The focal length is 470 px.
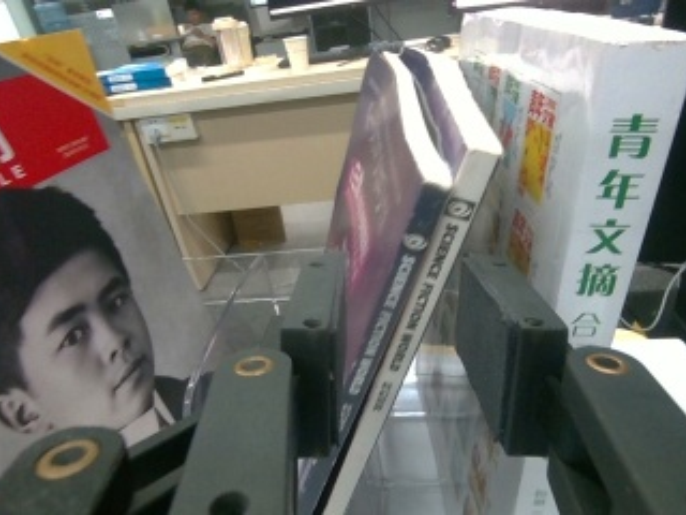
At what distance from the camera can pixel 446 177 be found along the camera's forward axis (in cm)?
10.1

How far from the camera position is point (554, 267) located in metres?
0.116

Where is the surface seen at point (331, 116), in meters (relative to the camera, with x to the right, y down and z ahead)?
(-0.034, -0.422, 1.402)

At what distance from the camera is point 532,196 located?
0.132 m

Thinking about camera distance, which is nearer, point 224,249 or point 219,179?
point 219,179

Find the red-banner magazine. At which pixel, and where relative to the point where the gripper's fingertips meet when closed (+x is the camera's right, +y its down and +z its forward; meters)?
[26, 280], offset (-0.166, 0.004, 0.118)

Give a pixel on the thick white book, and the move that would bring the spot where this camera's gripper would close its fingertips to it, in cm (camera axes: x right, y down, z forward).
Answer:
(605,159), offset (4.2, -2.7, -1.6)

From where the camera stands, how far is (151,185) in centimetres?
156.6

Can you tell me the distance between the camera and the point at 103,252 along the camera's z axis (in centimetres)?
27.8

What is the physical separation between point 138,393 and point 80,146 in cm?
14.7

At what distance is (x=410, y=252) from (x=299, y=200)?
1.477 m

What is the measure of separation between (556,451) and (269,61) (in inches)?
70.55

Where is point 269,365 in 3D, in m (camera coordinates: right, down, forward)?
(-0.011, 0.016, 0.069)

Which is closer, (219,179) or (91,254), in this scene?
(91,254)

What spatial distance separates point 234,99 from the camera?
1391mm

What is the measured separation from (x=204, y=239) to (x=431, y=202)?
1772 millimetres

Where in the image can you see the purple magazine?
[412,204]

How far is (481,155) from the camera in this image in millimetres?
97

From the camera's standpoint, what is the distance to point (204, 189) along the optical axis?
62.06 inches

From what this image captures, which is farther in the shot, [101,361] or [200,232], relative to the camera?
[200,232]
